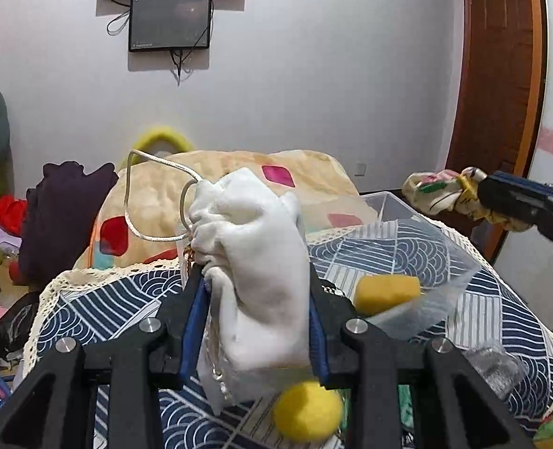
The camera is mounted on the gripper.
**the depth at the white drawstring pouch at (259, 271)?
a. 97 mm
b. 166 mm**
a.

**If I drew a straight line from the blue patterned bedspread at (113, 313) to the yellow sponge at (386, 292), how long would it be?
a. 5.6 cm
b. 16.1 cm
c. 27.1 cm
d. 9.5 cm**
c.

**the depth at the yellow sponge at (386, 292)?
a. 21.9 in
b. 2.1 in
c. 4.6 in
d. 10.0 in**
d.

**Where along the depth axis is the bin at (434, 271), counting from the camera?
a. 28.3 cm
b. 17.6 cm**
a.

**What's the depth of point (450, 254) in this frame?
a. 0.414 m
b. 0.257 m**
b.

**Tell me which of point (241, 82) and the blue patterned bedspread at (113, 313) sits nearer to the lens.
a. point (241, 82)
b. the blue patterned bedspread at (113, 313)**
b.

